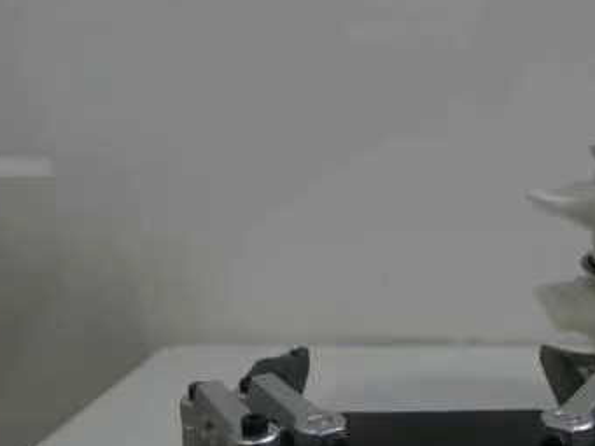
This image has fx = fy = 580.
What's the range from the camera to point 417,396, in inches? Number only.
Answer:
20.3
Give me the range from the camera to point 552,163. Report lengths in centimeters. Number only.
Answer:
61.8
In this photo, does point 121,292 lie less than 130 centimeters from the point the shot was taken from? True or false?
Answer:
True
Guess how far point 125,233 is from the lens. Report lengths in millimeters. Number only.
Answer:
713
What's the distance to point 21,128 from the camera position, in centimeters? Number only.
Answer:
72.1
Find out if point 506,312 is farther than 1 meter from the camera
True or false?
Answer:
False
